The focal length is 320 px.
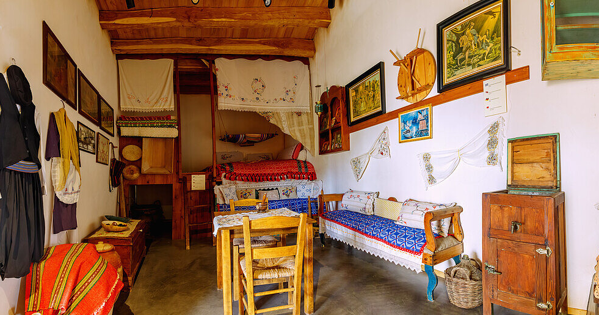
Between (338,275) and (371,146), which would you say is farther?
(371,146)

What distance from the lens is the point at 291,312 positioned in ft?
9.11

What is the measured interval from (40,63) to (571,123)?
168 inches

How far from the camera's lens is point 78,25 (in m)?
3.98

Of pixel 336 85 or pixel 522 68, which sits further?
pixel 336 85

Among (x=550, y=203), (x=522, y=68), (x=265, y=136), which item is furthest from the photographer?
(x=265, y=136)

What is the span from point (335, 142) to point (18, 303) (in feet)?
15.5

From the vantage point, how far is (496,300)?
2370 millimetres

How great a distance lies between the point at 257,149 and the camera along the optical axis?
9173mm

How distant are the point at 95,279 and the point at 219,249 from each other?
124 centimetres

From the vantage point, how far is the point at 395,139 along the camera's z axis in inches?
163

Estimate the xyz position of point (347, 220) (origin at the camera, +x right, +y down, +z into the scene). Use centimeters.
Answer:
(65, 84, 423)

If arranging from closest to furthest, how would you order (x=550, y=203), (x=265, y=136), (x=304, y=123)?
(x=550, y=203), (x=304, y=123), (x=265, y=136)

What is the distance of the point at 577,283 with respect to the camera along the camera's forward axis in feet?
7.49

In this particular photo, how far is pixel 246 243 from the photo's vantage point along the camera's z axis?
2.30 m

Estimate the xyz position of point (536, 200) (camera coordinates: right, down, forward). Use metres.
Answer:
(1.64, 0.30, 2.16)

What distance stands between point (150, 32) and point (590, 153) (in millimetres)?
6850

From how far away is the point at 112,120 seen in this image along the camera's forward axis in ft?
18.4

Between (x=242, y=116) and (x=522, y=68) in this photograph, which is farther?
(x=242, y=116)

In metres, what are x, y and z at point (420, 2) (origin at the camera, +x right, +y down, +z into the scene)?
(1.40, -1.79, 3.62)

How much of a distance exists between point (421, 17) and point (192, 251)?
4661mm

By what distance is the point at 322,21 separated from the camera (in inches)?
231

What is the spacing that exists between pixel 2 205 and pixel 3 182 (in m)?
0.14
